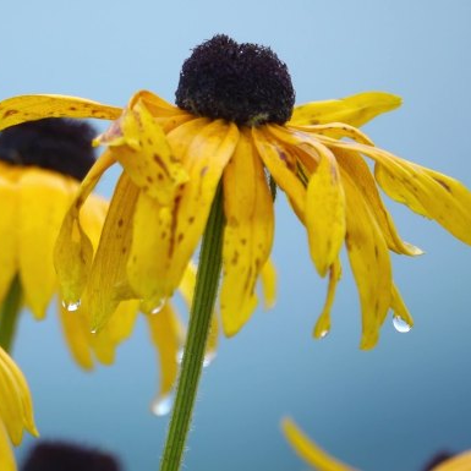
[INFO] length (the dark flower disc florets seen at x=235, y=83): 1.8cm
[INFO] the yellow flower seen at x=246, y=160 z-depth: 32.0cm
